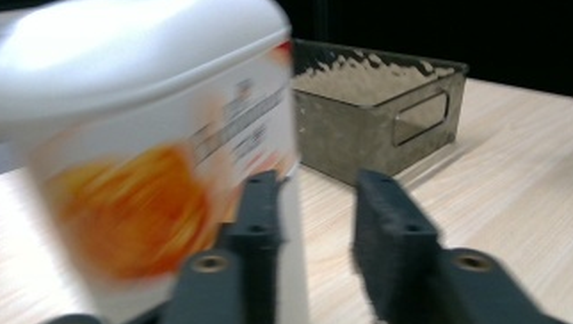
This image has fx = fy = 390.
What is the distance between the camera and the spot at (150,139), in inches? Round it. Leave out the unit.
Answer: 4
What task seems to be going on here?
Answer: The robot seems to be getting ready to pick up the white container, perhaps to put it in the bin.
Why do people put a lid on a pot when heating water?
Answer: The lid keeps heat in, so the water boils sooner.
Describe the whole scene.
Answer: A white container with a rounded top and an orange food picture on its side is close to the camera on the left, and it looks blurry. Behind it, a dark grey open-topped bin with a handle cutout sits on a light wood-look table. Two dark gripper fingers reach in from the bottom, and the background is black.
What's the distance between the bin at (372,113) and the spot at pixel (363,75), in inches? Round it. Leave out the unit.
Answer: 7
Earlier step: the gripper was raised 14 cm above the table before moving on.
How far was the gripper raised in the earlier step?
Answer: 14 cm
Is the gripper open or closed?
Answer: It is open.
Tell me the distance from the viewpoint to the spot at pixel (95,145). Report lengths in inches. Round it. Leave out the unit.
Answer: 3
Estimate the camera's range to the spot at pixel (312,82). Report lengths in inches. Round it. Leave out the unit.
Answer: 21
